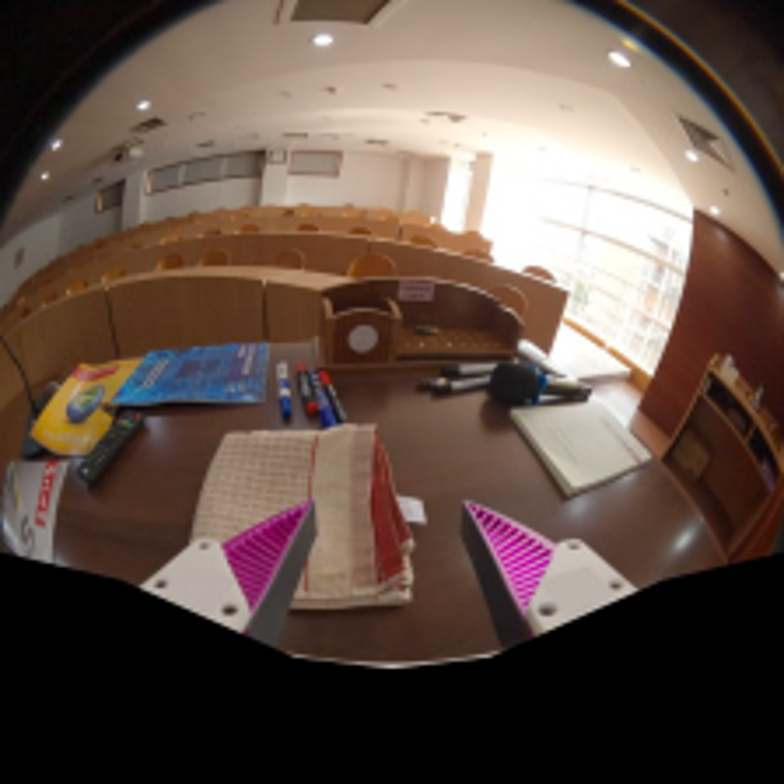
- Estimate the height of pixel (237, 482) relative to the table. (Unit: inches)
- 1.0 inches.
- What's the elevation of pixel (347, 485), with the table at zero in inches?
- 1.4 inches.
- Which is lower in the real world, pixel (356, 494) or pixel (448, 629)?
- Pixel (448, 629).
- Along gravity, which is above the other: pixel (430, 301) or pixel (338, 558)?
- Pixel (430, 301).
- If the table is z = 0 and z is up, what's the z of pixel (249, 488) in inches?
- 1.0 inches.
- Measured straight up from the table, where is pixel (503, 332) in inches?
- 2.4 inches.
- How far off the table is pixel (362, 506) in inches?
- 1.2 inches.
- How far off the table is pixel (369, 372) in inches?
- 0.0 inches.
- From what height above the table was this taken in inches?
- 10.6 inches.
